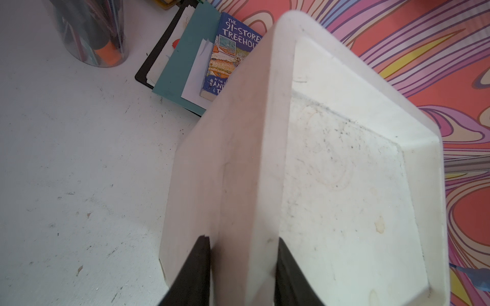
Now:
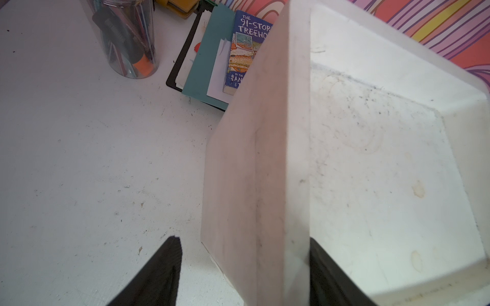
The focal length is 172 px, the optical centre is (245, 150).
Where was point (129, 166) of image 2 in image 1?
[76, 168]
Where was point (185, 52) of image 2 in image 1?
[162, 46]
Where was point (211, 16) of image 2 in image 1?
[194, 13]
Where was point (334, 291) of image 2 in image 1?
on the gripper
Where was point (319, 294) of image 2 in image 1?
on the gripper
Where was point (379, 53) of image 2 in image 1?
[356, 92]
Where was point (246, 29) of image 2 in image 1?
[231, 34]
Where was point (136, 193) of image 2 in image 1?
[82, 202]
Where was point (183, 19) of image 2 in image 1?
[163, 10]
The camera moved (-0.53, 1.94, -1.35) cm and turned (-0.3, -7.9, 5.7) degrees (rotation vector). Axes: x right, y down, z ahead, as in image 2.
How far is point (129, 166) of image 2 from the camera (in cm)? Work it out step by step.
In image 1: (76, 168)
Lens distortion: small
Corrected for the turn = (76, 168) rotated by (0.3, 7.9, -5.7) degrees = (120, 179)
Parallax in y = 179 - 166 = 13 px
Pixels from centre = 179 - 150 = 29 px
Depth = (focal length * move down - pixels from centre * move ahead) / parallax = (172 * 1.94 - 29 * (-1.35)) / 13 = (333.68 - (-39.15)) / 13 = 372.83 / 13 = 28.7 cm
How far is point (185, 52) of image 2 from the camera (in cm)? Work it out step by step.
In image 1: (162, 46)
Lens distortion: small, but non-square pixels can throw off triangulation
Depth: about 36.7 cm
